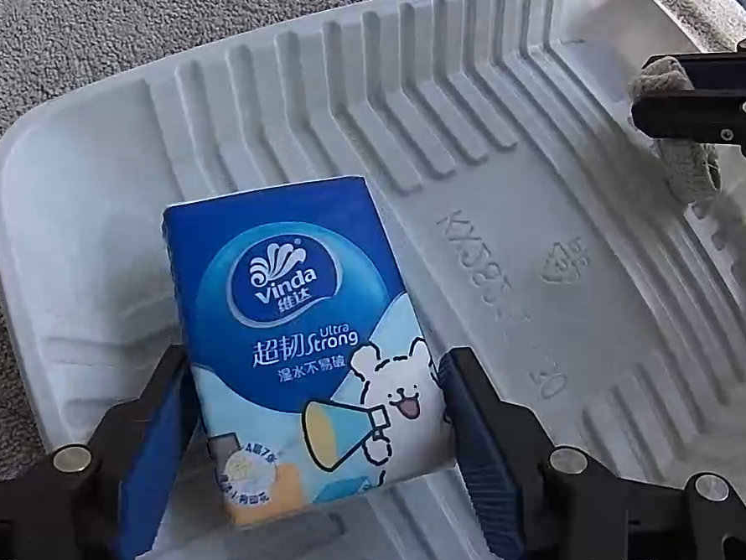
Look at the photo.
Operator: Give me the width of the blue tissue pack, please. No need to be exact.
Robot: 2 inches
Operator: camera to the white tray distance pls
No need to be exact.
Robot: 7 inches
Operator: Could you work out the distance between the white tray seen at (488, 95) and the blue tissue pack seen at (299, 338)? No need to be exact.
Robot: 5 inches
